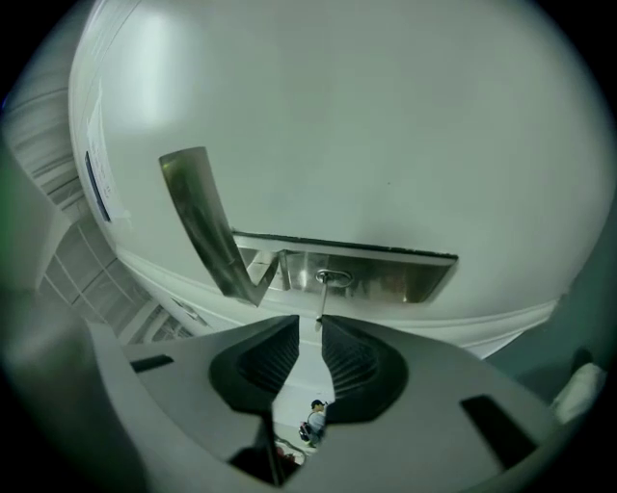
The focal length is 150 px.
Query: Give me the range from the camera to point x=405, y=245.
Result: 11.8 cm
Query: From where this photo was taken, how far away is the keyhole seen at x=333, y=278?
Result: 14.3 cm
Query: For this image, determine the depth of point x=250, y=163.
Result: 10.3 cm
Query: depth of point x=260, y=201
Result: 12.2 cm
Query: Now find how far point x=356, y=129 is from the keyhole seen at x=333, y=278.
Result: 12.8 cm
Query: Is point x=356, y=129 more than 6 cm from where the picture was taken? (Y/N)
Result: Y
